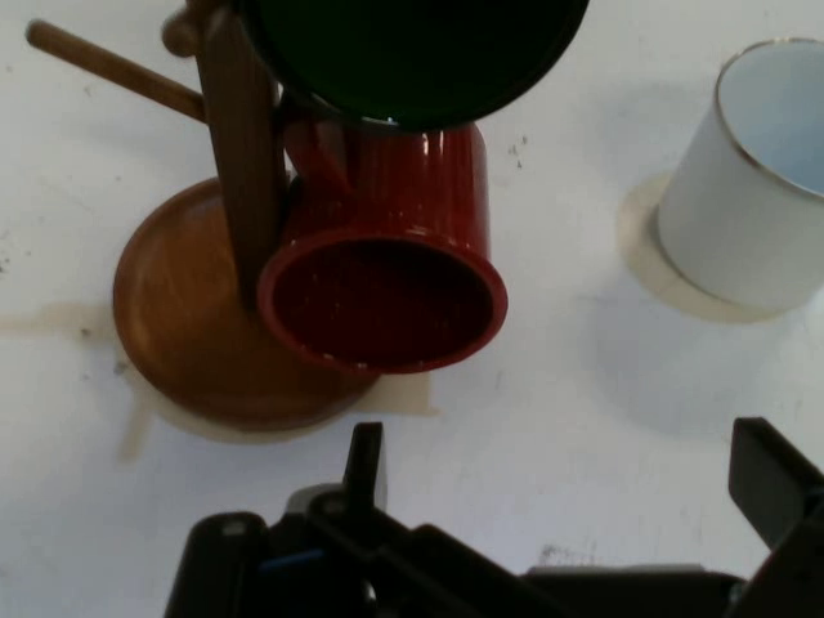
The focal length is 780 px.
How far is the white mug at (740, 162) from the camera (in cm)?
39.9
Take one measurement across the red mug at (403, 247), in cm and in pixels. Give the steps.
Physical span ≈ 7.8 cm
Endpoints: (281, 242), (488, 252)
Span in the image = sqrt((488 - 281)^2 + (252 - 242)^2) = 207 px
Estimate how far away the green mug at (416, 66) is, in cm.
21.3
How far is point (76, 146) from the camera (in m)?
0.454
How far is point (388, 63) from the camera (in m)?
0.222
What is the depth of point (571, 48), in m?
0.523
